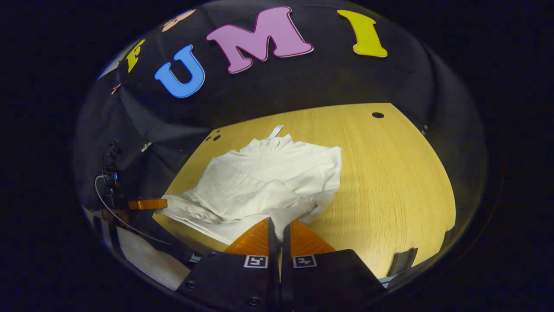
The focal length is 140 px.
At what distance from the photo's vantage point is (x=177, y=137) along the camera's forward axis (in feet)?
2.594

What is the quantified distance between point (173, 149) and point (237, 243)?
1030mm

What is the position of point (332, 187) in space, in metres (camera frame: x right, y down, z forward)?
(0.128, 0.074, 0.303)

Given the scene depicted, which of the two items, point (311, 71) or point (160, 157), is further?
point (160, 157)

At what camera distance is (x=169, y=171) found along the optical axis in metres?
0.819

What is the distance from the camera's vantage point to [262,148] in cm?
53.4

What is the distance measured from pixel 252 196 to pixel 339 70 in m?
0.637

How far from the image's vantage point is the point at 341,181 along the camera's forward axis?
320mm

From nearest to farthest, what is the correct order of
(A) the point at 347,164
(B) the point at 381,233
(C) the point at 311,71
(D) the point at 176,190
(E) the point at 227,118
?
(B) the point at 381,233 < (A) the point at 347,164 < (C) the point at 311,71 < (D) the point at 176,190 < (E) the point at 227,118

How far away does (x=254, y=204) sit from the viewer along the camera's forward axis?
29.9cm

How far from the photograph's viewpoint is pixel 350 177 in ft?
1.043

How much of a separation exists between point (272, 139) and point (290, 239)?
497mm

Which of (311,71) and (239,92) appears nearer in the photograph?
(311,71)

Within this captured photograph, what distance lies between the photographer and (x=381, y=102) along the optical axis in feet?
1.749

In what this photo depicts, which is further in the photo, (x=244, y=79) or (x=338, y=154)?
(x=244, y=79)

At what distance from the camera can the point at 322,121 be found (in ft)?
1.846

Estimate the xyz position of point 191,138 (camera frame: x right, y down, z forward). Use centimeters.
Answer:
(-61.8, -16.7, 84.9)

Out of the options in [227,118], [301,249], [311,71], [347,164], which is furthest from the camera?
[227,118]

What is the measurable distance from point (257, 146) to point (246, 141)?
12.4cm

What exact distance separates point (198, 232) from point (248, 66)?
69.1cm

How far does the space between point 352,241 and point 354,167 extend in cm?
21.8

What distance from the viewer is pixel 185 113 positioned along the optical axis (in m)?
0.625

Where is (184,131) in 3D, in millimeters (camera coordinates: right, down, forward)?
(-639, -221, 781)
